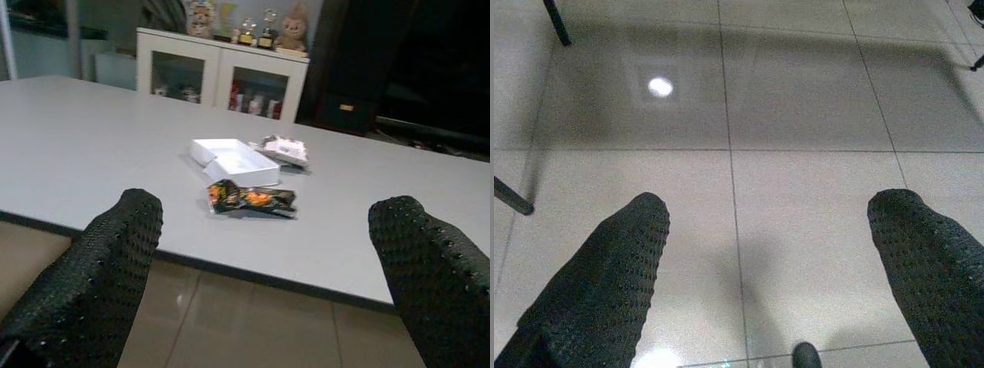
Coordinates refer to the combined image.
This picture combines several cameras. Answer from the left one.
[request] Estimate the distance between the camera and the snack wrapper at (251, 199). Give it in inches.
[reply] That's 16 inches.
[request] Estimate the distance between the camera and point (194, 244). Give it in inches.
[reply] That's 13 inches.
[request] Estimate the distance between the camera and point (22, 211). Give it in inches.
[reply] That's 13 inches.
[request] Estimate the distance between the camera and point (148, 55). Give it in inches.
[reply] That's 49 inches.
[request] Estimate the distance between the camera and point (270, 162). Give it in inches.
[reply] That's 21 inches.
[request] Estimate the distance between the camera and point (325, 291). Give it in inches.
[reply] That's 12 inches.
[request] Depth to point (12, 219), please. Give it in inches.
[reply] Its depth is about 13 inches.
